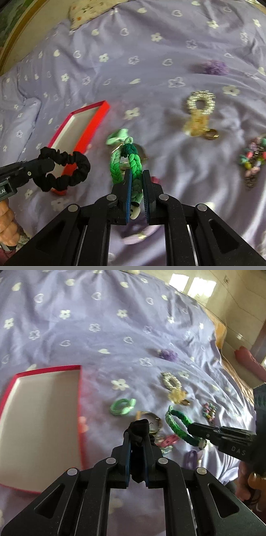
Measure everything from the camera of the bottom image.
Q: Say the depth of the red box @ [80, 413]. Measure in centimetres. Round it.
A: 24 centimetres
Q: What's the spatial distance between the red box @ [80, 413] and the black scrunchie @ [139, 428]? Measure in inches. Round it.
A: 6 inches
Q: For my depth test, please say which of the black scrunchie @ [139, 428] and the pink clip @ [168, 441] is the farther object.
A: the pink clip
